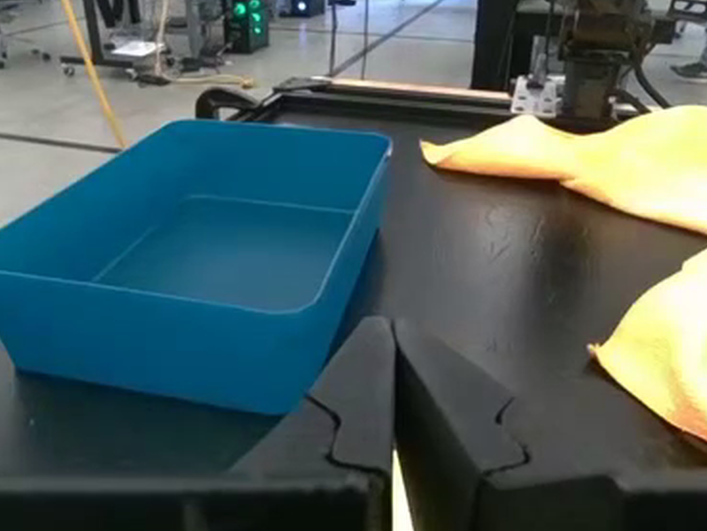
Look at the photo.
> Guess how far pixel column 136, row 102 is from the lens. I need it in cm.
382.9cm, roughly.
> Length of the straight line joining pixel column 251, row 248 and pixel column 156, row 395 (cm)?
Looks like 15.9cm.
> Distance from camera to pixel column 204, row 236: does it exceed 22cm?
Yes
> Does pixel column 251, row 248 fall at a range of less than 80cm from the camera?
Yes
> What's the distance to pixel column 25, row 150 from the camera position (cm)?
It's 309.9cm away.
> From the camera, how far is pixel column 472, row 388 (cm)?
Depth: 7.8cm.
